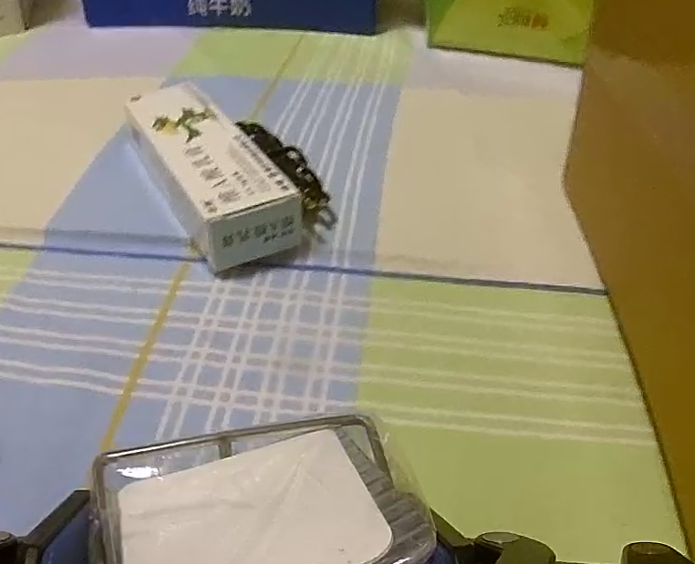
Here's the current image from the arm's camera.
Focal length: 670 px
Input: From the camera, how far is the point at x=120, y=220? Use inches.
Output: 11.4 inches
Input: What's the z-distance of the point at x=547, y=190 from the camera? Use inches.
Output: 12.7 inches
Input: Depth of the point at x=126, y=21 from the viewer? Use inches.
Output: 18.8 inches
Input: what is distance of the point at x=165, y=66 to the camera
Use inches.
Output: 16.6 inches
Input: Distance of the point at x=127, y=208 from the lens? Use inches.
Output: 11.8 inches
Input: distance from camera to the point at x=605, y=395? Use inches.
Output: 8.9 inches
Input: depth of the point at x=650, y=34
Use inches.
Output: 8.3 inches
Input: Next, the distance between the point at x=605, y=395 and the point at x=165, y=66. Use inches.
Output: 13.3 inches
